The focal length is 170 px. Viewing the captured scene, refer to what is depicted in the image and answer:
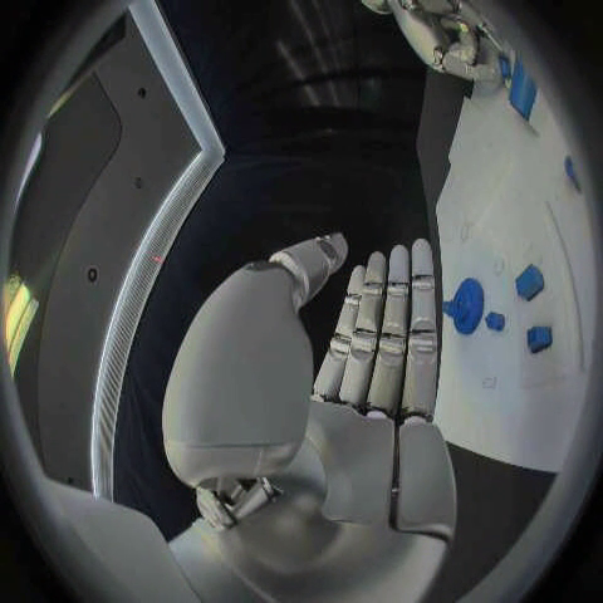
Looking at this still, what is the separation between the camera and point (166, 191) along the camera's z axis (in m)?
1.274

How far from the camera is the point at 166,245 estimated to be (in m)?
1.264

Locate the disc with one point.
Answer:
(466, 305)

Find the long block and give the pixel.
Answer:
(521,88)

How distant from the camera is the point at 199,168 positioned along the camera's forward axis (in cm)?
141.8
